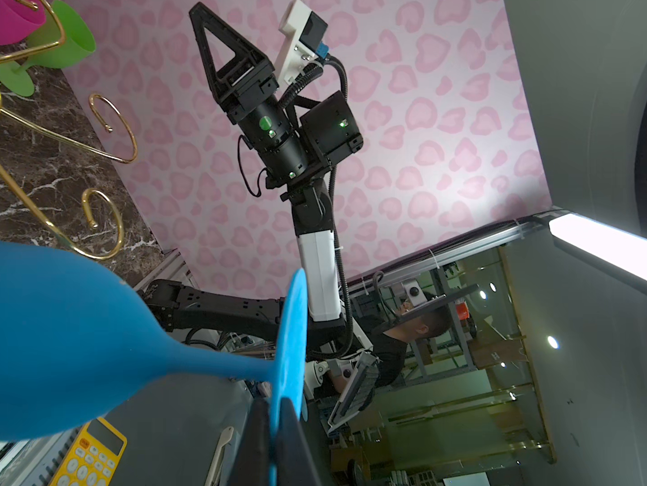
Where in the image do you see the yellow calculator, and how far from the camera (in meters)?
[83, 472], 0.38 meters
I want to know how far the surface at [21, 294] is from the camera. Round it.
0.09 meters
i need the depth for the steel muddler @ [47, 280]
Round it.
not found
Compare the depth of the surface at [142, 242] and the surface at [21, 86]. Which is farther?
the surface at [142, 242]
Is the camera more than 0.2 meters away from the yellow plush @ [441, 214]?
not in this picture
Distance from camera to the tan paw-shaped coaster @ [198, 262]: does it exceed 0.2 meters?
not in the image
